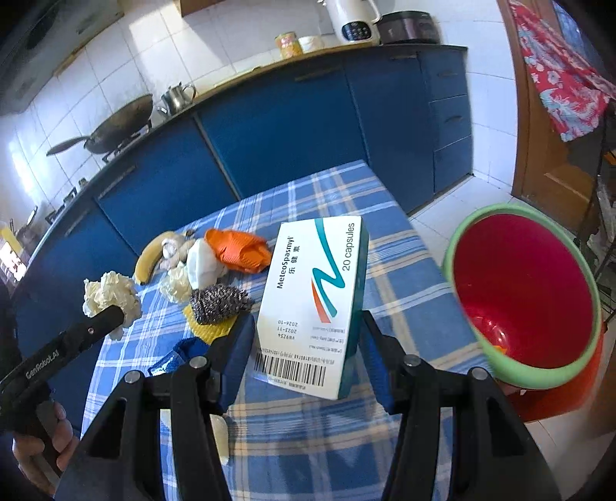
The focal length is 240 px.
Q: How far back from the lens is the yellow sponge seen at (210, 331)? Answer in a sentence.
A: The depth is 9.1 inches.
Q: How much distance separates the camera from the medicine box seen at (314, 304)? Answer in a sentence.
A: The medicine box seen at (314, 304) sits about 4.2 inches away.
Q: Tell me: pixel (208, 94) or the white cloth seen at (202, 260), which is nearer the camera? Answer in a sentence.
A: The white cloth seen at (202, 260) is nearer the lens.
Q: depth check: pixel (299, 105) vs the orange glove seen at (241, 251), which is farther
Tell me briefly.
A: Farther: pixel (299, 105)
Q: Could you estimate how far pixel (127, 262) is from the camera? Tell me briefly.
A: 23.6 inches or so.
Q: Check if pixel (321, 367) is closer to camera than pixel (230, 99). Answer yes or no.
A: yes
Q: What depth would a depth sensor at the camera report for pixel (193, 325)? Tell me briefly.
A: Close to 9.7 inches.
